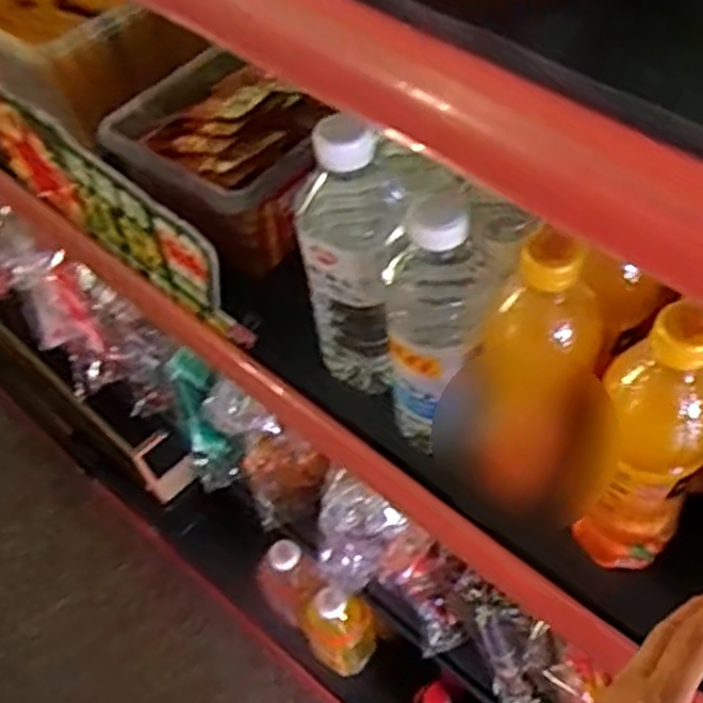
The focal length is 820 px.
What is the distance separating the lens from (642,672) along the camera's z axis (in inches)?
15.39

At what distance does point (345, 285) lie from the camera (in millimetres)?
517

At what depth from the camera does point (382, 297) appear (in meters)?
0.518

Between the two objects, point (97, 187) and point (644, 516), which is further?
point (97, 187)

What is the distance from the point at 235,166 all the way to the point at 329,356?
0.156 meters

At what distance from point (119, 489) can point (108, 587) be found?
0.193m

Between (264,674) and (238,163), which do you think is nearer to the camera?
(238,163)

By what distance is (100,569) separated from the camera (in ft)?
5.522

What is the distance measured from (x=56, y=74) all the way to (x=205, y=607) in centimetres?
107.9

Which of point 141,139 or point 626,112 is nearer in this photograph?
point 626,112

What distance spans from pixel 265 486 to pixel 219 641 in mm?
638

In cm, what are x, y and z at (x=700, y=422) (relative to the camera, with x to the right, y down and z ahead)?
(17.2, 3.5, 38.6)

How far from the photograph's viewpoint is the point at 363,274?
508mm

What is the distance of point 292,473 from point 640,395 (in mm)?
613

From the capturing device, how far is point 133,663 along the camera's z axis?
5.132ft

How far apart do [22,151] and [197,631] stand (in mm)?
1048

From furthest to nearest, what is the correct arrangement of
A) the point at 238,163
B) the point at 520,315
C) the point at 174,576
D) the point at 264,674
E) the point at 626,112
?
the point at 174,576, the point at 264,674, the point at 238,163, the point at 520,315, the point at 626,112

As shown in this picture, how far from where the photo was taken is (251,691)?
1440 mm

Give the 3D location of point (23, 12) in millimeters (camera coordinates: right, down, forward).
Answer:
(-288, -302, 785)

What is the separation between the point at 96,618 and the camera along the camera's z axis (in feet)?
5.329

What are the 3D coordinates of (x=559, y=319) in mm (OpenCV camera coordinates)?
(110, -17, 423)

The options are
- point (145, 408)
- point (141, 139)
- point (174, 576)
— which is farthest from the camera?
point (174, 576)

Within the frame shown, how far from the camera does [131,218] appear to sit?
2.119ft
